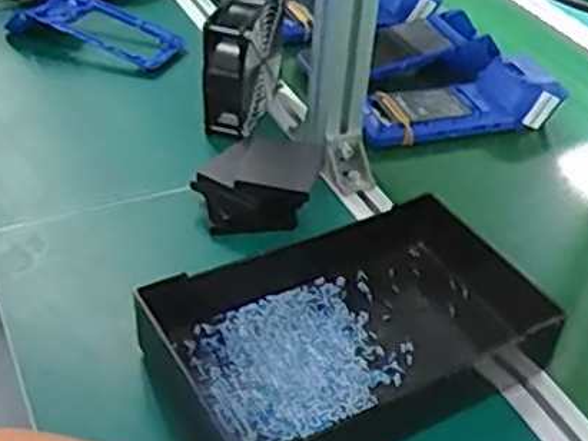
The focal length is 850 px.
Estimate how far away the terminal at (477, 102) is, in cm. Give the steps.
Opposite edges: (364, 113), (565, 89)
Real size ≈ 21.3 cm
Size in the image = √((565 − 364)² + (113 − 89)²) = 202 px
Distance = focal length × real size / size in the image = 850 × 21.3 / 202 = 89.6 cm
